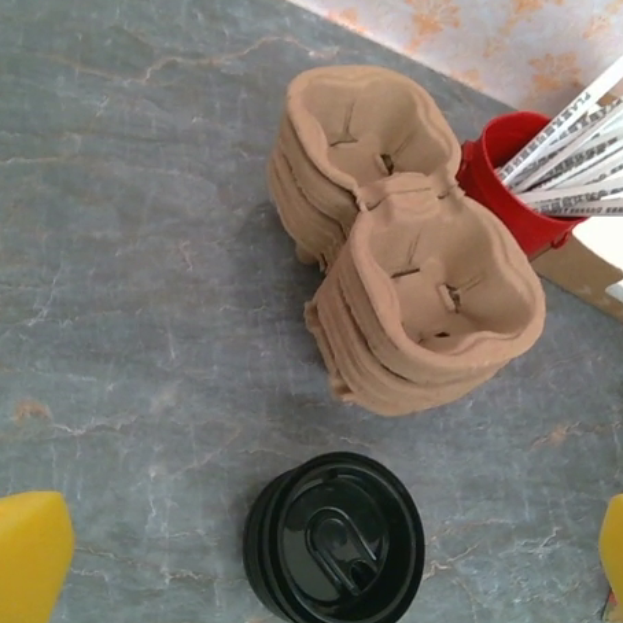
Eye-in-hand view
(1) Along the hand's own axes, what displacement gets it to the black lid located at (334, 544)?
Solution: 0.0 inches left, then 6.8 inches down, then 5.8 inches forward
